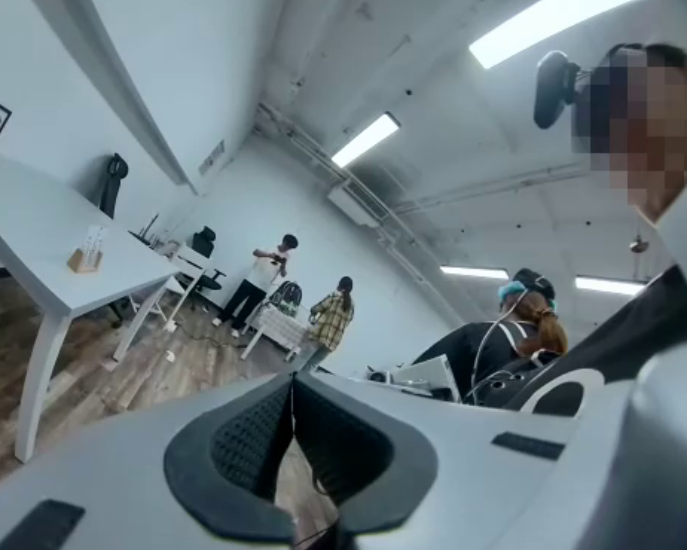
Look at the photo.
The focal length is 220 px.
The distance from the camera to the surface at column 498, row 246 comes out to three hundred fifty-seven centimetres.
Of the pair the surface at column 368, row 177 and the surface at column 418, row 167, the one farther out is the surface at column 368, row 177.
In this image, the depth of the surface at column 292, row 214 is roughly three hundred fifty-seven centimetres.
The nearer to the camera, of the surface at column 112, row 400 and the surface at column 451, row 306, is the surface at column 112, row 400.
